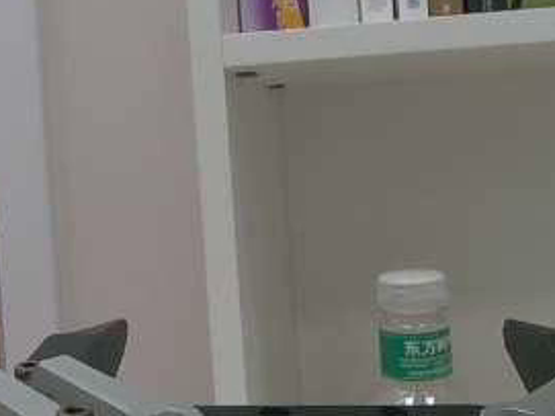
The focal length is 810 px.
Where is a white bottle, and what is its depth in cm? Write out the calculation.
Pixel: (416, 355)
Opposite edges: (379, 338), (449, 338)
Span in pixels = 449 - 379 = 70 px
Real span ≈ 3.9 cm
Depth = focal length × real span / span in pixels = 810 × 3.9 / 70 = 45.1 cm
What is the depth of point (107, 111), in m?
0.706
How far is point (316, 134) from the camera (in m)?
0.671
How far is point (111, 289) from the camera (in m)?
0.710
